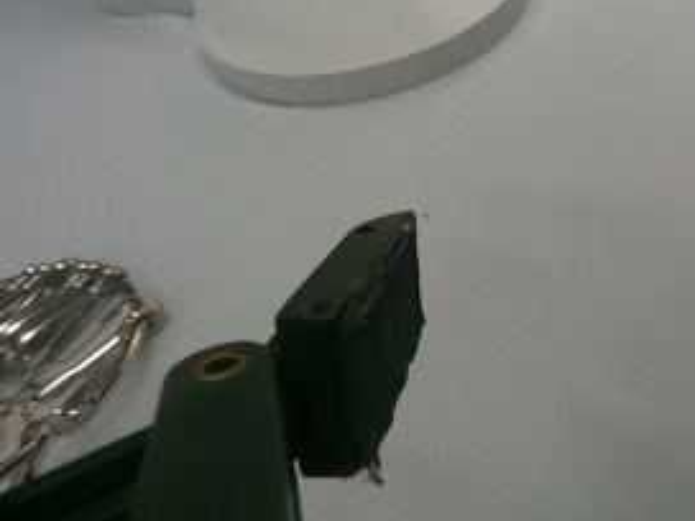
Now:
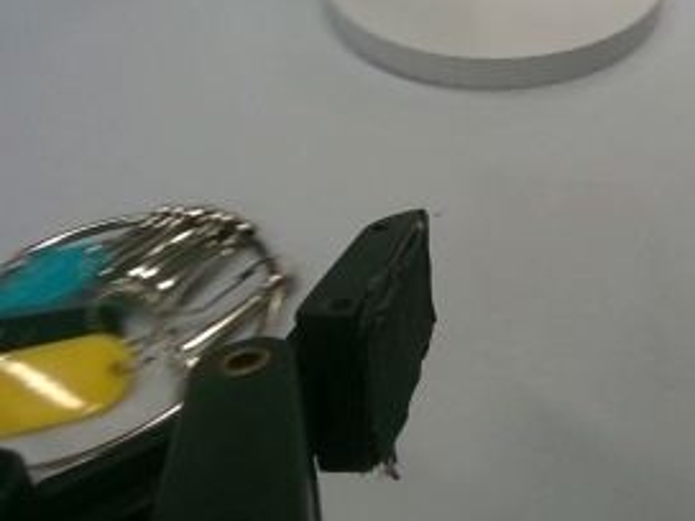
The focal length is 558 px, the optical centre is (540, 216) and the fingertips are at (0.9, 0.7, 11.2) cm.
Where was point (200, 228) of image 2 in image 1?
[65, 280]
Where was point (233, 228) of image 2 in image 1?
[100, 275]
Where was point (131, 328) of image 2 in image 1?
out of view
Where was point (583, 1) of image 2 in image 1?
out of view
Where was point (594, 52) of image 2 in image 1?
[460, 44]
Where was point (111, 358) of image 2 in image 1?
out of view
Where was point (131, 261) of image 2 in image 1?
out of view
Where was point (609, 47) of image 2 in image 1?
[476, 36]
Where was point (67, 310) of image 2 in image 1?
out of view
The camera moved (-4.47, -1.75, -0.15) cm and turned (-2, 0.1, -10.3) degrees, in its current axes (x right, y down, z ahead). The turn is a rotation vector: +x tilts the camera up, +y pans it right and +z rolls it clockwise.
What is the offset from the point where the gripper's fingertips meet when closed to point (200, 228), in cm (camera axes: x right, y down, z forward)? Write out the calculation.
In image 1: (65, 280)
Lens distortion: small
With the camera's turn undone = (65, 280) rotated by (2, -0.1, 10.3) degrees = (62, 175)
Parallax in x = 62 - 200 = -138 px
Pixels from centre = 62 - 540 = -478 px
Depth = (focal length × move right - pixels from centre × move ahead) / parallax = (558 × (-4.47) - (-478) × (-0.15)) / (-138) = (-2494.26 - 71.7) / (-138) = -2565.96 / (-138) = 18.6 cm
Right of the camera ≈ -11.5 cm
Down from the camera ≈ 0.4 cm
Offset = (right, down, depth) - fingertips = (-11.5, 0.4, 18.6) - (0.9, 0.7, 11.2) = (-12.4, -0.3, 7.4) cm
Between the fingers? no
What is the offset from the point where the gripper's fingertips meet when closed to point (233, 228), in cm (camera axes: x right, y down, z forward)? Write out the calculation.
In image 1: (100, 275)
Lens distortion: small
With the camera's turn undone = (100, 275) rotated by (2, -0.1, 10.3) degrees = (97, 176)
Parallax in x = 97 - 233 = -136 px
Pixels from centre = 97 - 540 = -443 px
Depth = (focal length × move right - pixels from centre × move ahead) / parallax = (558 × (-4.47) - (-443) × (-0.15)) / (-136) = (-2494.26 - 66.45) / (-136) = -2560.71 / (-136) = 18.8 cm
Right of the camera = (x - centre x) × depth / focal length = (233 - 540) × 18.8 / 558 = -10.3 cm
Down from the camera = (y - centre y) × depth / focal length = (228 - 216) × 18.8 / 558 = 0.4 cm
Offset = (right, down, depth) - fingertips = (-10.3, 0.4, 18.8) - (0.9, 0.7, 11.2) = (-11.2, -0.3, 7.6) cm
Between the fingers? no
